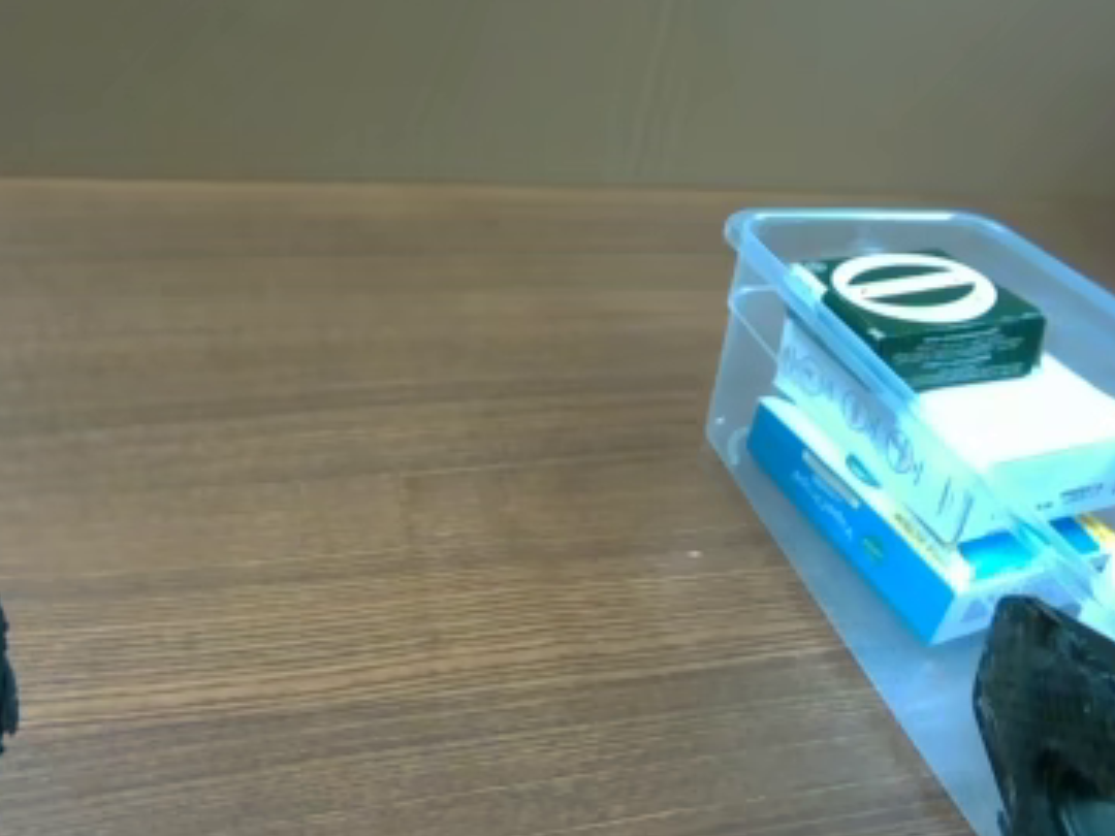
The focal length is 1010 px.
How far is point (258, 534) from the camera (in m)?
0.355
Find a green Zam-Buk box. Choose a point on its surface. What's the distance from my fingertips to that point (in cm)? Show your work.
Where the fingertips would meet: at (492, 645), depth: about 9.5 cm
Green Zam-Buk box: at (949, 329), depth: about 33.9 cm
Ahead = object depth - fingertip depth = 33.9 - 9.5 = 24.4 cm
Right of the fingertips: about 15.2 cm
Down from the fingertips: about -2.0 cm
Straight-line distance = sqrt(ahead^2 + right^2 + down^2) = sqrt(24.4^2 + 15.2^2 + (-2.0)^2) = 28.8 cm
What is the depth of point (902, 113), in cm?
68.8
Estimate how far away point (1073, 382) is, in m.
0.358
